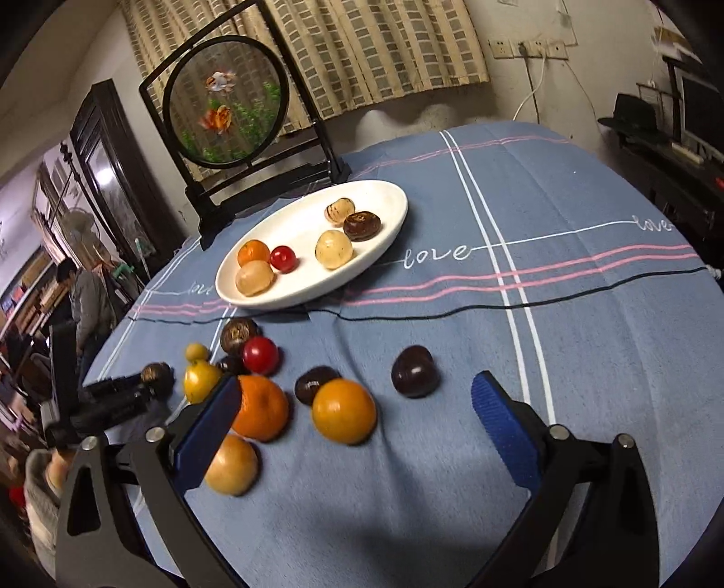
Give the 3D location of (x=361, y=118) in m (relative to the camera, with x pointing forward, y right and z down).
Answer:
(0.966, 0.011, -0.717)

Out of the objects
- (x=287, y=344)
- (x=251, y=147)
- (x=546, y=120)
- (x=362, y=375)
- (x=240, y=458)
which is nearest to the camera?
(x=240, y=458)

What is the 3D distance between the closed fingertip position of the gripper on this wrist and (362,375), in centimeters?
6.2

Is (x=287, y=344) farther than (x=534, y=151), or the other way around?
(x=534, y=151)

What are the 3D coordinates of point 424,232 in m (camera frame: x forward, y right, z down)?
(0.279, 0.068, -0.065)

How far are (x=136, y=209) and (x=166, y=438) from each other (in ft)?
5.868

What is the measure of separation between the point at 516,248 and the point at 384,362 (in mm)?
148

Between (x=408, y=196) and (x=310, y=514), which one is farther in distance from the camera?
(x=408, y=196)

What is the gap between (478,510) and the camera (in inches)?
3.86

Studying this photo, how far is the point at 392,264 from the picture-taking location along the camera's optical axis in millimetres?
267

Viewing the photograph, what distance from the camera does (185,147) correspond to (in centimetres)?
47.0

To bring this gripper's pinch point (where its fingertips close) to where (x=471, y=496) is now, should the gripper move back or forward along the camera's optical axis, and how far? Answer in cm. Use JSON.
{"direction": "back", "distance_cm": 2.4}

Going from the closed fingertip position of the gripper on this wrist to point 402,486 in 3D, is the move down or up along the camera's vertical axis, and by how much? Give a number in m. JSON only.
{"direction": "down", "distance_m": 0.066}

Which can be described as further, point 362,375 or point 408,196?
point 408,196

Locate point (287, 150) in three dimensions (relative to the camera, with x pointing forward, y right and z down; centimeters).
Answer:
(48.0, -14.0, -28.3)

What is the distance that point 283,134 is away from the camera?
2.994 feet

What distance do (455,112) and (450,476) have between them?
1.150 m

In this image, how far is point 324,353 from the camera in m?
0.216

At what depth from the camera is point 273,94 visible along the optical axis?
404 millimetres

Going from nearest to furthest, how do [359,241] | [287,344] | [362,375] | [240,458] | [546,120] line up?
1. [240,458]
2. [362,375]
3. [287,344]
4. [359,241]
5. [546,120]

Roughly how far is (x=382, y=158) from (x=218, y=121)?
0.355 meters

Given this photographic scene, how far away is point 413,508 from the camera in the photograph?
11.1cm

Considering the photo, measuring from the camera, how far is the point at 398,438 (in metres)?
0.143

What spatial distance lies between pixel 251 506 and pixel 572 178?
0.456 m

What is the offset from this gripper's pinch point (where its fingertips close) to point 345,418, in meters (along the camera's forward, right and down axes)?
(0.005, -0.008, 0.028)

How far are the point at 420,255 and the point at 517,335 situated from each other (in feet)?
0.414

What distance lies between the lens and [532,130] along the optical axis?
1.296 feet
